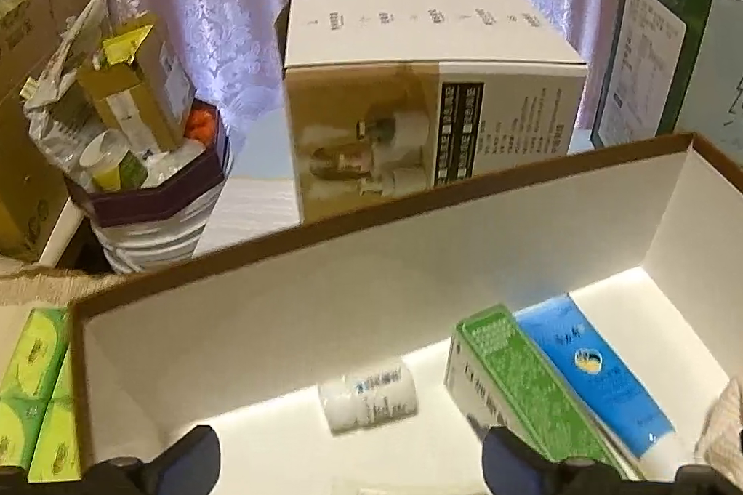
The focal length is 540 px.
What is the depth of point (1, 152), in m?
0.740
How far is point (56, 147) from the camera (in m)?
0.759
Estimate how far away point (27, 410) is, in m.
0.504
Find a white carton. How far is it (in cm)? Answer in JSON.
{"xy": [423, 95], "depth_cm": 29.5}
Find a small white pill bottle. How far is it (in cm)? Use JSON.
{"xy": [370, 396], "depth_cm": 27.3}
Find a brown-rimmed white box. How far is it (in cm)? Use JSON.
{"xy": [438, 255], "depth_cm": 25.8}
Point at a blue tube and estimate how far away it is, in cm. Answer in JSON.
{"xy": [599, 381], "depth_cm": 28.5}
